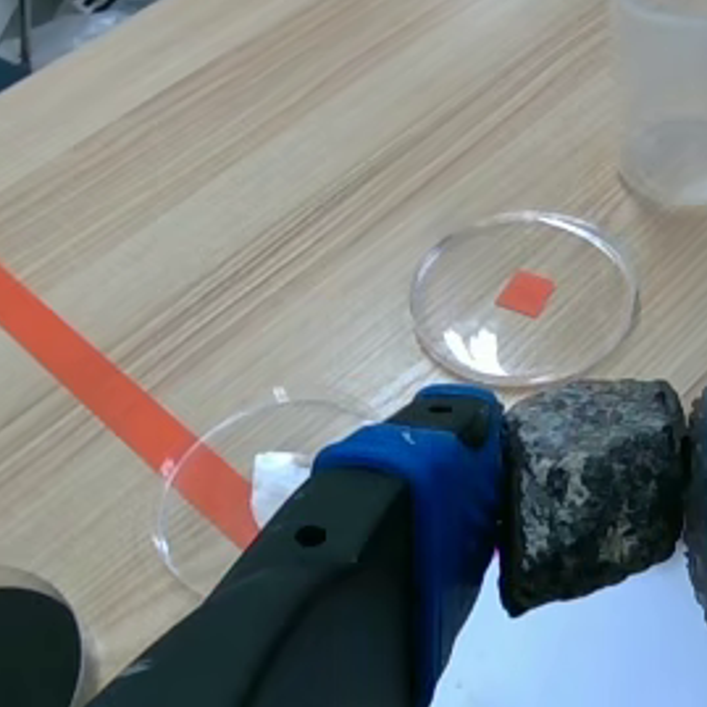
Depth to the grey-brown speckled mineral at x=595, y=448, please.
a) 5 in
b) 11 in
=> a
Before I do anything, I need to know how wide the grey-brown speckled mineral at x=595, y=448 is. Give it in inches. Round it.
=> 1 in
